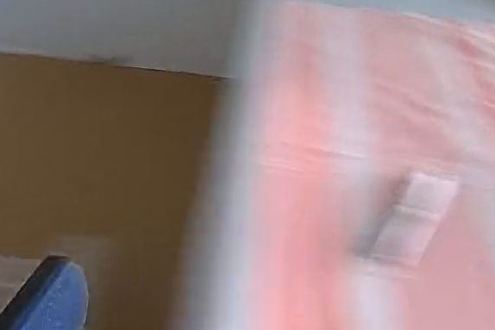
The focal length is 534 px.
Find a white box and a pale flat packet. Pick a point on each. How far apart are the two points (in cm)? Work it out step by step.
White box: pixel (205, 207), depth: about 32.5 cm
Pale flat packet: pixel (408, 216), depth: about 34.8 cm
Offset in the image plane: about 13.2 cm
Depth offset = 34.8 - 32.5 = 2.3 cm
Straight-line distance = sqrt(offset in the image plane^2 + depth offset^2) = sqrt(13.2^2 + 2.3^2) = 13.4 cm
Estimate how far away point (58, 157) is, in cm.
33.2
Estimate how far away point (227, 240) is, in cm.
31.0
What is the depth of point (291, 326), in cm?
27.3
